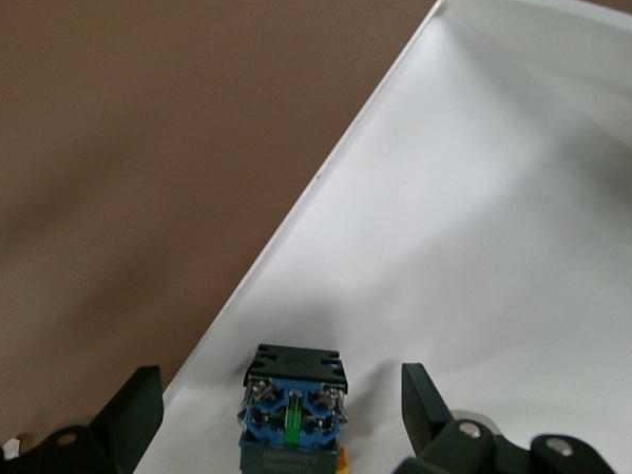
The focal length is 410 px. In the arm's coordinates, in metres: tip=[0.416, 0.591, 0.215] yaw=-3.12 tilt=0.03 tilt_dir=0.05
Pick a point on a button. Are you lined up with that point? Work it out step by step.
Button: pixel (292, 411)
Spot straight below the gripper: (281, 370)
Error right in the picture ≈ 0.005 m
Error up in the picture ≈ -0.005 m
Picture right, in the arm's axes = (cos(yaw), sin(yaw)) = (cos(-3.12), sin(-3.12)) = (-1.000, -0.022)
Picture up, in the arm's axes = (-sin(yaw), cos(yaw)) = (0.022, -1.000)
Move = error right × picture right + error up × picture up = 0.005 × (-1.000, -0.022) + (-0.005) × (0.022, -1.000) = (-0.005, 0.005) m
Target = tip + move = (0.416, 0.591) + (-0.005, 0.005) = (0.411, 0.596) m
Distance to move = √((-0.005)² + 0.005²) = 0.007 m
Lined up (within 0.02 m)? 0.007 < 0.02, so yes
